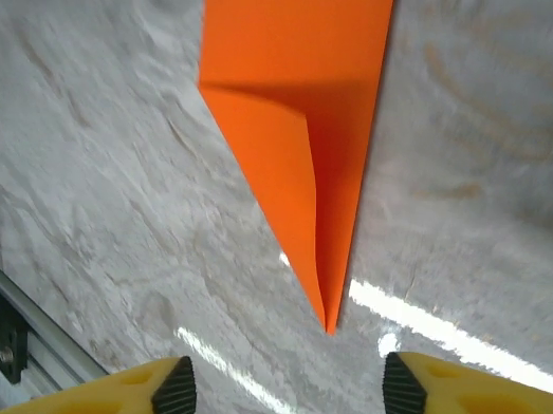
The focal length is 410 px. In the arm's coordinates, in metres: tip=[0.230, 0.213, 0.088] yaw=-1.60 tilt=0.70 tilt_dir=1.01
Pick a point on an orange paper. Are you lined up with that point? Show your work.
Orange paper: pixel (296, 32)
Where the gripper would land, going straight down: (407, 292)
Error right in the image ≈ -0.044 m
Error up in the image ≈ 0.102 m
Image right, in the arm's axes = (cos(yaw), sin(yaw)) = (cos(-1.60), sin(-1.60)) = (-0.029, -1.000)
Image up, in the arm's axes = (-sin(yaw), cos(yaw)) = (1.000, -0.029)
Move = error right · image right + error up · image up = -0.044 · (-0.029, -1.000) + 0.102 · (1.000, -0.029) = (0.103, 0.041) m
Goal = tip + move = (0.230, 0.213) + (0.103, 0.041) = (0.333, 0.254) m
Distance to move = √(0.103² + 0.041²) = 0.111 m
Lined up (within 0.02 m)? 0.111 ≥ 0.02, so no
